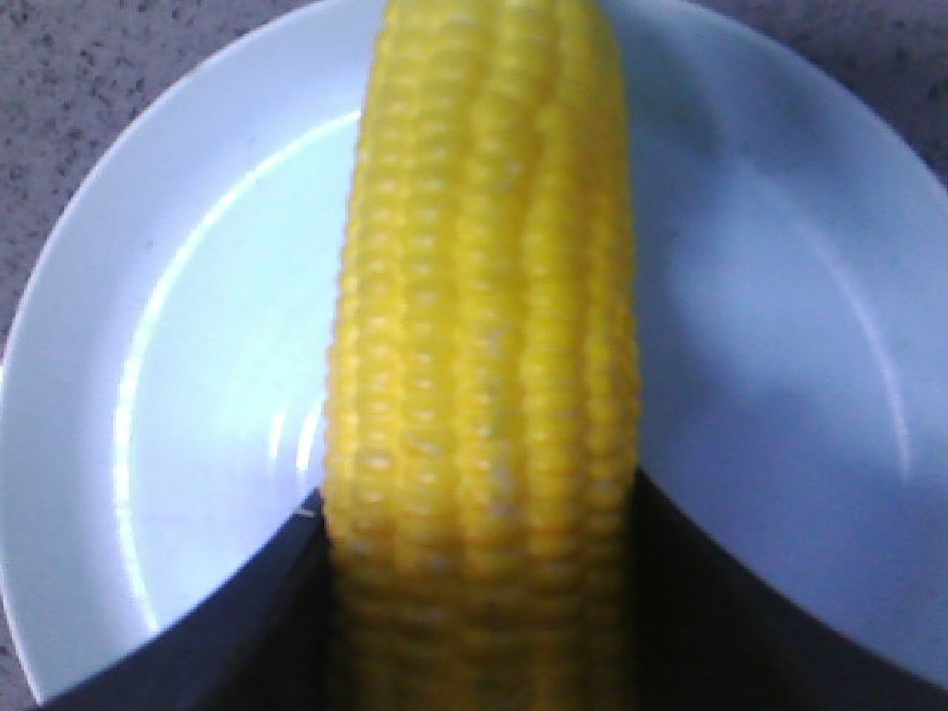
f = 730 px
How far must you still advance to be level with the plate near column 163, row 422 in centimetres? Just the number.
4.1

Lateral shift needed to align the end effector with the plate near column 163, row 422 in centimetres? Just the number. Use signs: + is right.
-6.8

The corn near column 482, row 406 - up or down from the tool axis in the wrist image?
up

